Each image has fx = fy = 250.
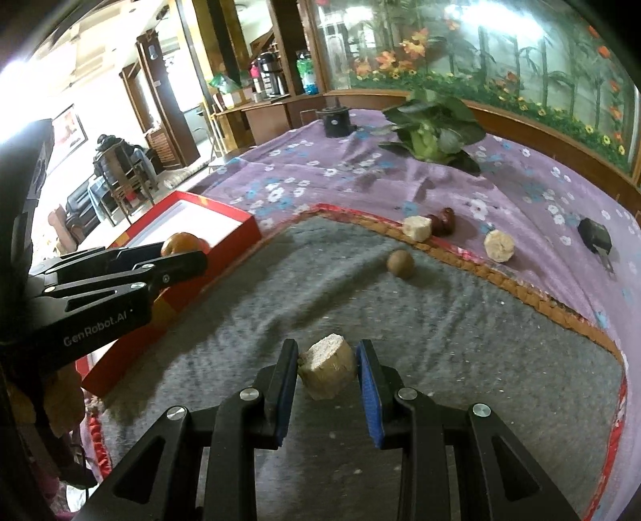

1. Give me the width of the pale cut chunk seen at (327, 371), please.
About 2.8 cm.
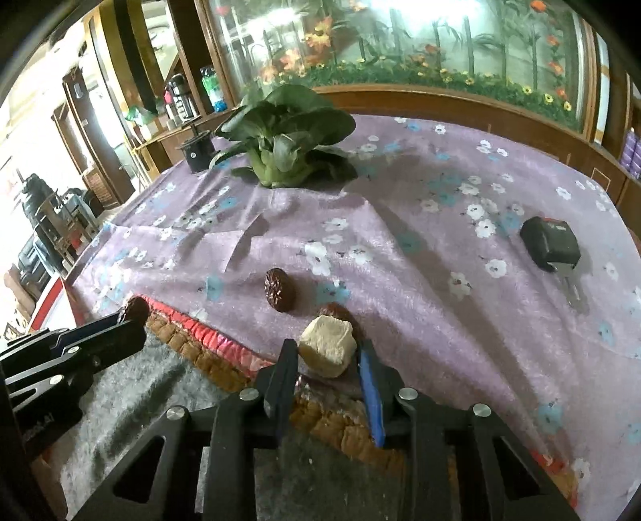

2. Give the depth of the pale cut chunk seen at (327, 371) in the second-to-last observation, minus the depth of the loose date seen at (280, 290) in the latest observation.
-5.0 cm.
